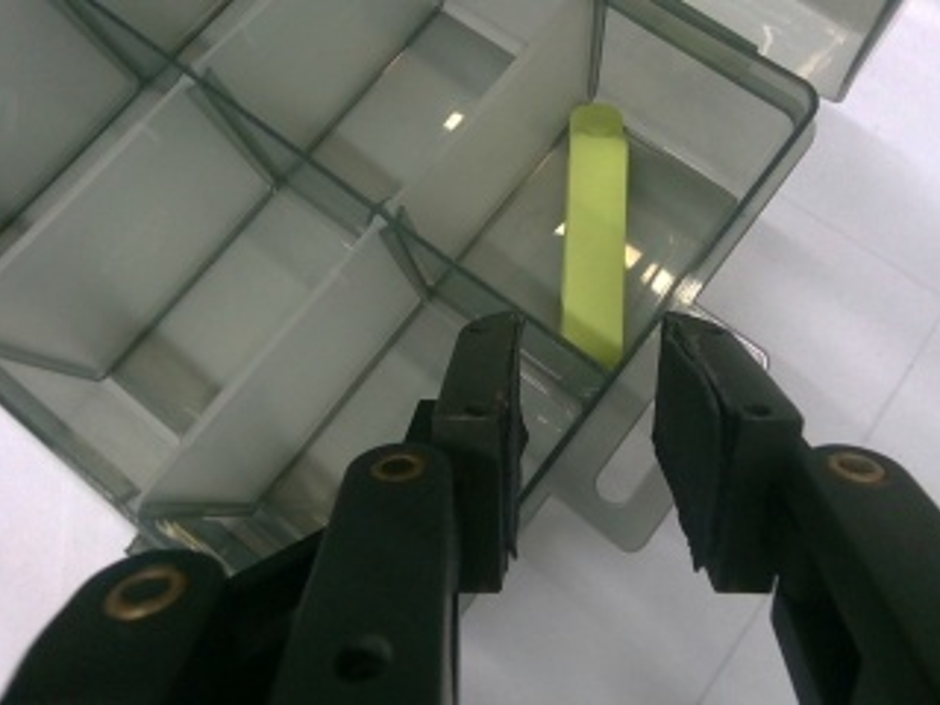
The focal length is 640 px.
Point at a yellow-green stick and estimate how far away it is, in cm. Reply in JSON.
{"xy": [594, 227], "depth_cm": 13.8}
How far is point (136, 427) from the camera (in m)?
0.145
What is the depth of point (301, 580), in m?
0.065
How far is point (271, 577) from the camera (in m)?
0.063
